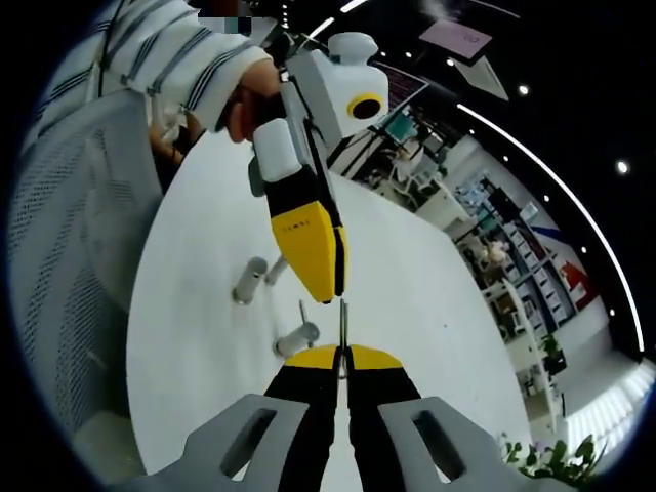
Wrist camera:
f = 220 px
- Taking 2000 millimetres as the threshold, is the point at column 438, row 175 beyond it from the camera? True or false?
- true
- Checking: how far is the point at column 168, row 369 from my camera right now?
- 12.9 centimetres
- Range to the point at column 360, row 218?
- 53.1 centimetres
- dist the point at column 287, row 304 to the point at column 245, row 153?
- 34.7 centimetres
